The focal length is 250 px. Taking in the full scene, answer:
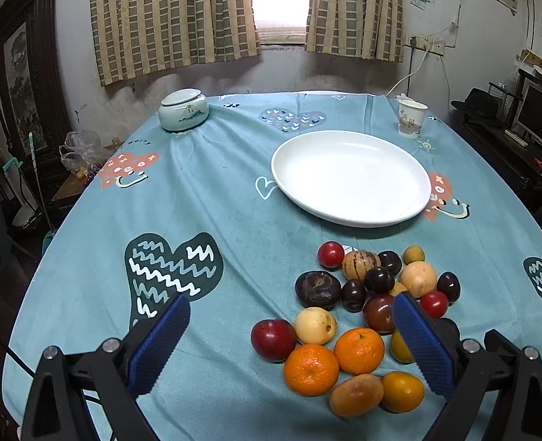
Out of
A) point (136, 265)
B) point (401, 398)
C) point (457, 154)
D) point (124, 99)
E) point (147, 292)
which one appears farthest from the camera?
point (124, 99)

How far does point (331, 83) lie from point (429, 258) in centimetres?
112.7

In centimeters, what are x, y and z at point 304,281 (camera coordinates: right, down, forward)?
(3.4, 6.1, 24.7)

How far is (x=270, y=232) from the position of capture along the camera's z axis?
32.5 centimetres

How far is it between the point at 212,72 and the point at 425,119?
1.002 metres

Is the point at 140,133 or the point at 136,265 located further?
the point at 140,133

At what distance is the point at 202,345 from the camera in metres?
0.219

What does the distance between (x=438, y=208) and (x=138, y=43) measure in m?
1.360

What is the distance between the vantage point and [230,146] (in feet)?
1.630

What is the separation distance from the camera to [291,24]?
0.924m

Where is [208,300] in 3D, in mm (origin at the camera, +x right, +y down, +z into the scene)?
(-69, 86, 257)

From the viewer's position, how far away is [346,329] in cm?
22.1

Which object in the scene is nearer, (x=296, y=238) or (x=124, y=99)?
(x=296, y=238)

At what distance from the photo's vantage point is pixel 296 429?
0.155m

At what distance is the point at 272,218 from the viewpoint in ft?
1.121

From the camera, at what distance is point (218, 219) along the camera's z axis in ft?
1.131

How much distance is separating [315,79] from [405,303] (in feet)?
4.146

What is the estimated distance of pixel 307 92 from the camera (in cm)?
73.3

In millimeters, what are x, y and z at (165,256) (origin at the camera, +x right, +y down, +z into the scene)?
(-137, 47, 303)

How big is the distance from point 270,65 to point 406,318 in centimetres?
125.5

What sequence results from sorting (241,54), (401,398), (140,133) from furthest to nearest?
(241,54) → (140,133) → (401,398)

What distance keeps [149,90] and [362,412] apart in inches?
58.14
